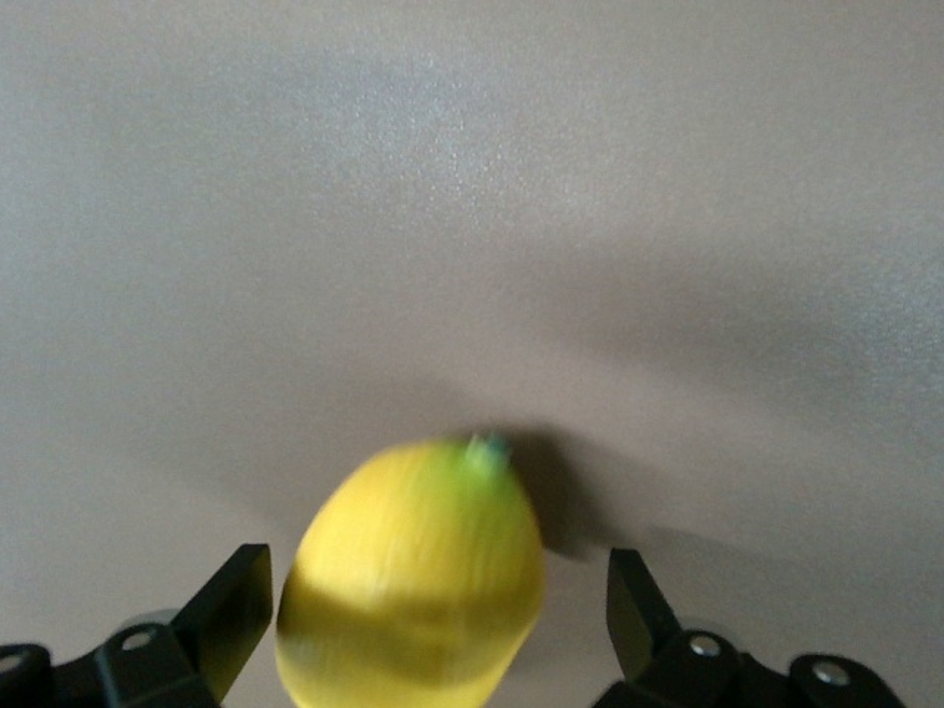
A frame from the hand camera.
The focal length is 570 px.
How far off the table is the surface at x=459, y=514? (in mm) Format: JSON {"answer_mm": 41}
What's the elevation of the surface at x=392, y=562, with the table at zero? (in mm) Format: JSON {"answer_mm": 52}
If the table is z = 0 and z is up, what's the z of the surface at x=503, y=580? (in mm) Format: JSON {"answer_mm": 43}
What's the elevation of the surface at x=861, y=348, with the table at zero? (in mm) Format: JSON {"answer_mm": 0}
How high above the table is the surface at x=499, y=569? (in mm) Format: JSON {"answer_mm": 43}
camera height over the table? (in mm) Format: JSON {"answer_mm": 149}
